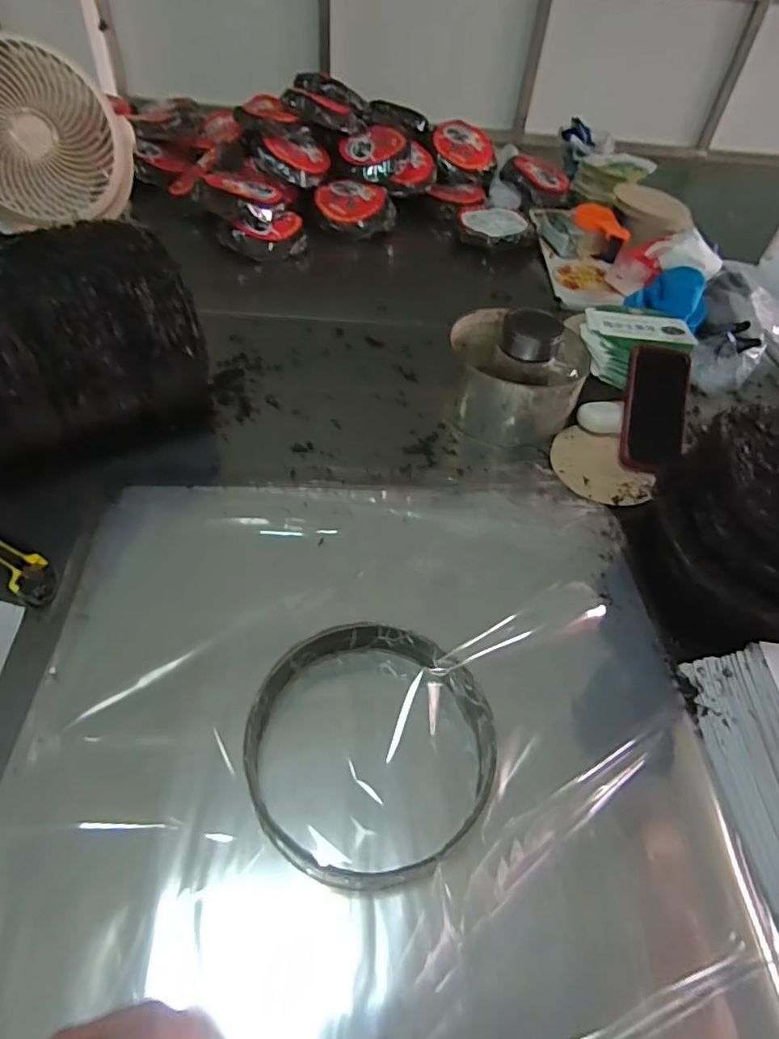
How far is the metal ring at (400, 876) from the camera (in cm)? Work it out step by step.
Edge pixels: (369, 624), (369, 893)
Actual size parallel to the image plane ≈ 20.9 cm
Size in pixels = 893 − 624 = 269 px
Focal length ≈ 560 px
Distance = focal length × actual size / size in pixels = 560 × 20.9 / 269 = 43.5 cm
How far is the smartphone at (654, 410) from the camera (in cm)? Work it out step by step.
Edge pixels: (662, 346), (647, 473)
Actual size parallel to the image plane ≈ 16.5 cm
Size in pixels = √((662 − 647)² + (473 − 346)²) = 128 px
Distance = focal length × actual size / size in pixels = 560 × 16.5 / 128 = 72.2 cm
